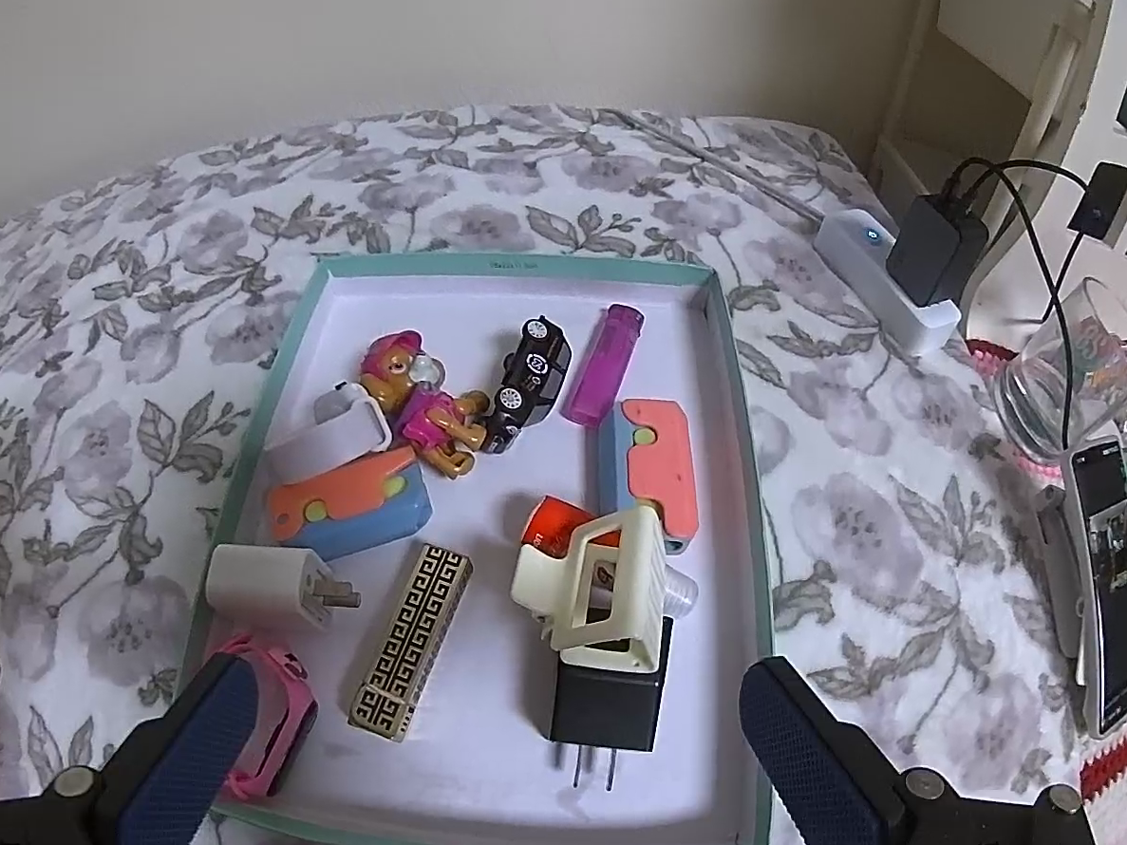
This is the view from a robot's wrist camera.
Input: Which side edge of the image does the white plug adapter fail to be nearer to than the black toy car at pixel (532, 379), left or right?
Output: Right.
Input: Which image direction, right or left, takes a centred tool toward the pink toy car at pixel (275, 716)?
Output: Left.
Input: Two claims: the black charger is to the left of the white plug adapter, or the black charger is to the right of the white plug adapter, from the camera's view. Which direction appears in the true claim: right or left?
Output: Right.
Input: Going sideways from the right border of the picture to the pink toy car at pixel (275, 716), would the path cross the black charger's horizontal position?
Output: Yes.
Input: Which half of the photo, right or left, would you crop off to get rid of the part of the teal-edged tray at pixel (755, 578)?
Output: Right.
